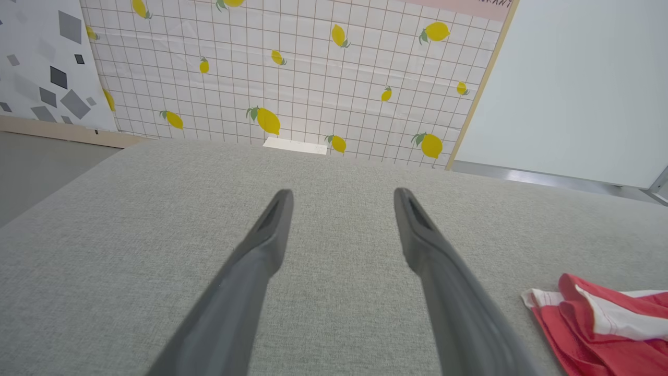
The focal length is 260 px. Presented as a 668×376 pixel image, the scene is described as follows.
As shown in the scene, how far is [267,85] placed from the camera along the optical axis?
32.49 inches

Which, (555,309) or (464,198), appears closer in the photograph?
(555,309)

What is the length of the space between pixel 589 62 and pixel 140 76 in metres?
1.596

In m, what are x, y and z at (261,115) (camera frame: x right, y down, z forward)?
(-0.242, -0.217, 0.880)

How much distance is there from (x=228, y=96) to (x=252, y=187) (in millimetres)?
661

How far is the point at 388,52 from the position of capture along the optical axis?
758 millimetres

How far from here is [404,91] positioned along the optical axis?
0.816m

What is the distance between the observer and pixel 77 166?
0.869m

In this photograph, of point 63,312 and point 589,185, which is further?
point 589,185

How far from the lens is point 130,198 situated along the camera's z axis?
10.64 inches

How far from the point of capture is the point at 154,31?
749mm

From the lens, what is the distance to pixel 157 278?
0.194m

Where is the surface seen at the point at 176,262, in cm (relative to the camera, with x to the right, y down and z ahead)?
(-12.9, 7.1, 20.8)

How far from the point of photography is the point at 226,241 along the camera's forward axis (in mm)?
232

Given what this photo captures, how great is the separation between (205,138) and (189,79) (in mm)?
209

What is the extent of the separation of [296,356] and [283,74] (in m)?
0.790

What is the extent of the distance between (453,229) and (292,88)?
697 mm

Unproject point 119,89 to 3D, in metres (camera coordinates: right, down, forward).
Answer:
(-0.729, -0.302, 0.851)

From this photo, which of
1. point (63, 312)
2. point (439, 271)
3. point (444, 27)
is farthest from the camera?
point (444, 27)

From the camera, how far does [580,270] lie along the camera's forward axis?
253 millimetres

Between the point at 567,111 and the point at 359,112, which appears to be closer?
the point at 359,112

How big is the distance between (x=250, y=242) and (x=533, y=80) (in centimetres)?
123.0

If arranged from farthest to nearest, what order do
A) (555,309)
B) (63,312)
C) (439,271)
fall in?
(555,309), (63,312), (439,271)
